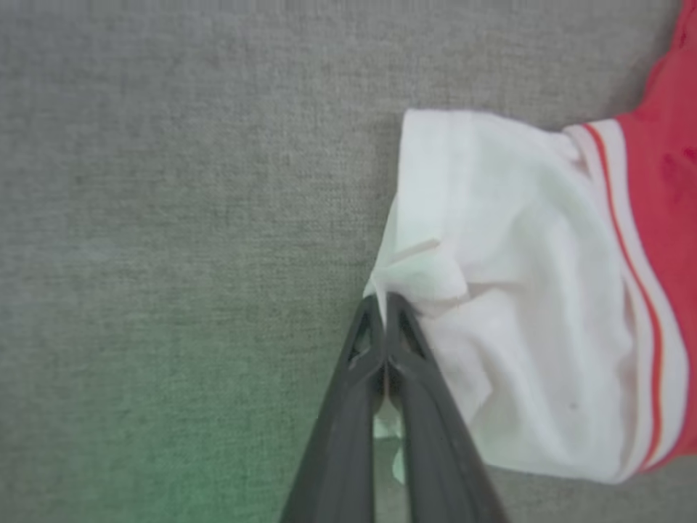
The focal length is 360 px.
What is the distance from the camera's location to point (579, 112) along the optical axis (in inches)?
4.31

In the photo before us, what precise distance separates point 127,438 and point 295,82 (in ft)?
0.34

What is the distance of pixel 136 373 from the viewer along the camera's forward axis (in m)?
0.09

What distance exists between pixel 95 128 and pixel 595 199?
0.14 meters

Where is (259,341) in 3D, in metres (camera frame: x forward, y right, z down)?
(0.096, -0.023, 0.021)

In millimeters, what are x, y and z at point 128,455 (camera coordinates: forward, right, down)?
(94, -55, 48)

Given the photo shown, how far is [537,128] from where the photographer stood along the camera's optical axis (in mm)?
107

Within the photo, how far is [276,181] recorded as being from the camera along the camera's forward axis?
0.10m

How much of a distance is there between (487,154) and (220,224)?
0.242ft

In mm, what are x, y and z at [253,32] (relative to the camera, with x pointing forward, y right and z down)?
(100, -27, -65)

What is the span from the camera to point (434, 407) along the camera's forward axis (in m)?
0.06

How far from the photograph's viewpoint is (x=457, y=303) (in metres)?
0.09

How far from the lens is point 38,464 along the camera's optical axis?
0.09 m

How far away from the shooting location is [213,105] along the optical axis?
3.85 inches

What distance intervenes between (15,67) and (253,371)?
0.328ft

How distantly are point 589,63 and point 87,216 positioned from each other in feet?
0.52

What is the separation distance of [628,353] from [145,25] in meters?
0.16

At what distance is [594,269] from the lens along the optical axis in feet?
0.31
